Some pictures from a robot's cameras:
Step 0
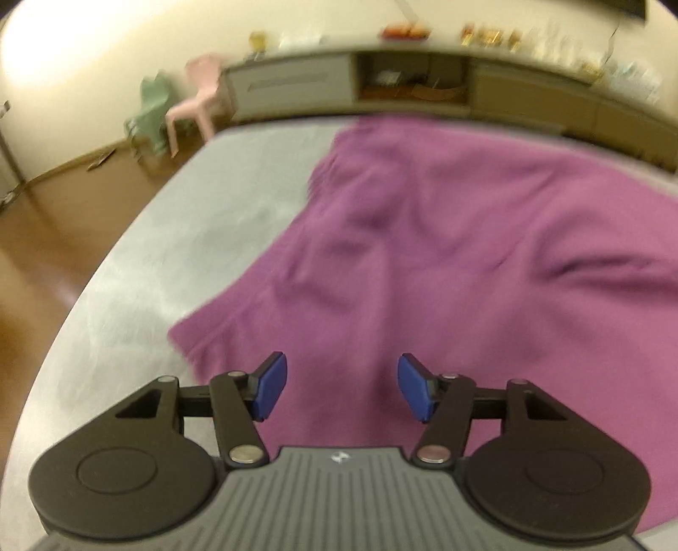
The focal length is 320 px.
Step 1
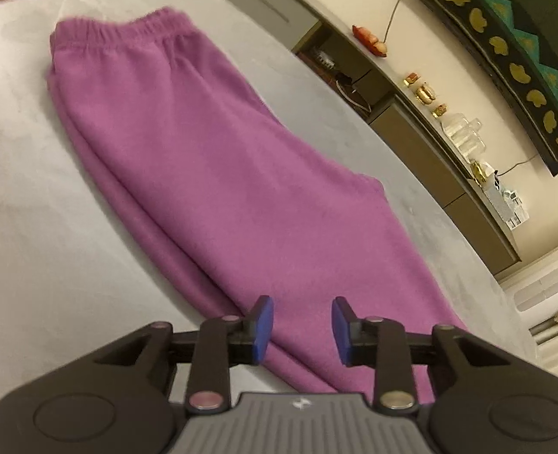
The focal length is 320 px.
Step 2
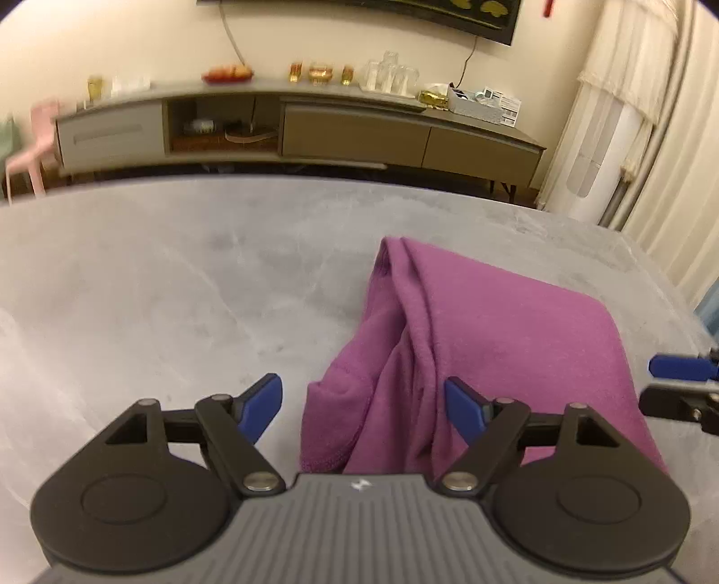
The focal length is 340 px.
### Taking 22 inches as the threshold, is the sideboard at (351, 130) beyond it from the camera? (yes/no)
Yes

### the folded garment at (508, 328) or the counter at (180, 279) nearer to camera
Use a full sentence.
Of the folded garment at (508, 328) and the counter at (180, 279), the shallower in depth is the folded garment.

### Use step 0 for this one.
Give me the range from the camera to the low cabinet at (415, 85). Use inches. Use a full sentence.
From where the picture was taken, the low cabinet at (415, 85) is about 45.0 inches away.

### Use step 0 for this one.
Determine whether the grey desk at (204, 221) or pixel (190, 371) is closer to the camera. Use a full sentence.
Between the grey desk at (204, 221) and pixel (190, 371), the one more in the foreground is pixel (190, 371).

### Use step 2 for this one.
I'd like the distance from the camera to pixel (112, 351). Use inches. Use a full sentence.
Pixel (112, 351) lies at roughly 7.2 inches from the camera.

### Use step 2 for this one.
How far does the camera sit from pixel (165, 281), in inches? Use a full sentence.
Pixel (165, 281) sits 9.4 inches from the camera.

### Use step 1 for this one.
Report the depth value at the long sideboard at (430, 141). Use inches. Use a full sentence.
From where the picture was taken, the long sideboard at (430, 141) is about 51.9 inches away.

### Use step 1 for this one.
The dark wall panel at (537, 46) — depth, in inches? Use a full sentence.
The depth of the dark wall panel at (537, 46) is 40.3 inches.

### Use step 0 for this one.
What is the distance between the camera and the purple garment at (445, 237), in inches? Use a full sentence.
The photo places the purple garment at (445, 237) at a depth of 8.7 inches.

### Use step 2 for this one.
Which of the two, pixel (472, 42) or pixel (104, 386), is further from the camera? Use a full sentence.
Between pixel (472, 42) and pixel (104, 386), the greater distance from the camera belongs to pixel (472, 42).

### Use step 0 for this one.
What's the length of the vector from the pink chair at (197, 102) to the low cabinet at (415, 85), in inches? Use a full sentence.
The actual distance between the pink chair at (197, 102) and the low cabinet at (415, 85) is close to 42.8 inches.

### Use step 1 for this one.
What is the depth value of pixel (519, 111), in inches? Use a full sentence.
Measured from the camera, pixel (519, 111) is 49.8 inches away.

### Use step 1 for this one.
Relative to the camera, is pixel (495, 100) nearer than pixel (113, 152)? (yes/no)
No

